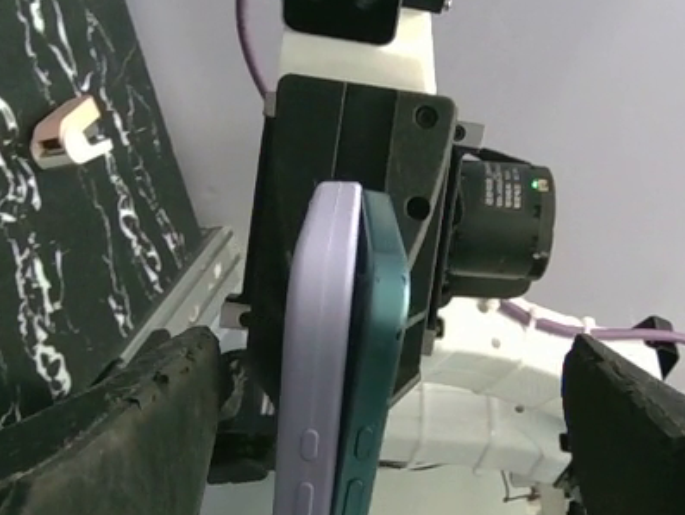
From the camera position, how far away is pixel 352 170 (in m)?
0.244

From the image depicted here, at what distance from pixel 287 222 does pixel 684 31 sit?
53.8cm

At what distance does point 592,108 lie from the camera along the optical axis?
67.6 centimetres

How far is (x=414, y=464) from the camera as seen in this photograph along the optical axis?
534 millimetres

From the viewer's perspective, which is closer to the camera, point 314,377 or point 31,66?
point 314,377

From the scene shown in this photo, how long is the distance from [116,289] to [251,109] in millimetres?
235

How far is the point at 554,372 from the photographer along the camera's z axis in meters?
0.438

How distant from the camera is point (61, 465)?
0.269ft

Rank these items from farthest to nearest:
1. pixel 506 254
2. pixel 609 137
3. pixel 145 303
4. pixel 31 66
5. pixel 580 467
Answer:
pixel 609 137 → pixel 145 303 → pixel 31 66 → pixel 506 254 → pixel 580 467

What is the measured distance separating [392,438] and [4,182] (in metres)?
0.306

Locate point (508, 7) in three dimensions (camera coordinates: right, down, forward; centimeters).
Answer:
(14.7, -22.1, 64.8)

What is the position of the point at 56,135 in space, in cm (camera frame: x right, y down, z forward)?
(-19.2, -8.2, 51.7)

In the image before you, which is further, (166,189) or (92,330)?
(166,189)

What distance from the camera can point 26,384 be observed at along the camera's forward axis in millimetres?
488

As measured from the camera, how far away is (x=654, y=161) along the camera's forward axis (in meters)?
0.691

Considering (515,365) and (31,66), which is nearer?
(515,365)

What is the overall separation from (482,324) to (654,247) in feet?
1.292

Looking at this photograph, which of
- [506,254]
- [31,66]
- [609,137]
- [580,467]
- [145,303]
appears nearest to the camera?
[580,467]

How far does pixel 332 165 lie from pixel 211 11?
512mm

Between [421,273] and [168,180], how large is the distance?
1.621 ft

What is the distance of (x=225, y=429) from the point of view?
515mm

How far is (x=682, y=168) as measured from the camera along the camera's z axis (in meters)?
0.690

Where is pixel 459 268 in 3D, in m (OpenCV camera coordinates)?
(0.056, 0.005, 0.350)
